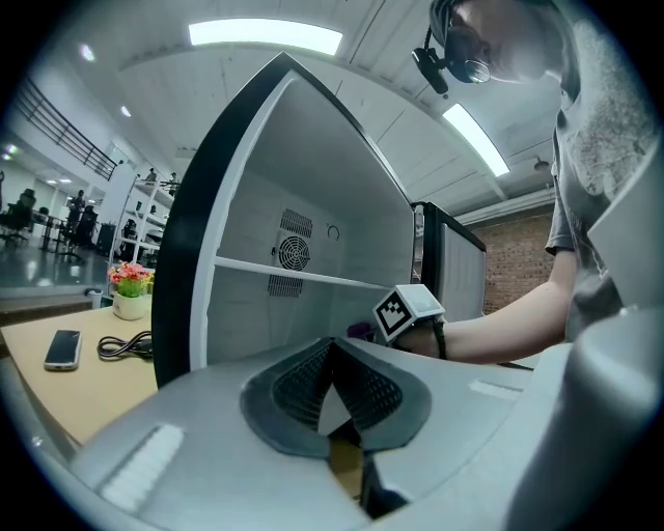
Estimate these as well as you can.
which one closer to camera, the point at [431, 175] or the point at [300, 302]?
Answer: The point at [300, 302]
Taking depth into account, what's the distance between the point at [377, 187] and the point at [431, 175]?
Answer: 2683 mm
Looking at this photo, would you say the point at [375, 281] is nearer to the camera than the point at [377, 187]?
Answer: No
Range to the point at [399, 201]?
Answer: 319 mm
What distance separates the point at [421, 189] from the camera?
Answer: 2495 mm
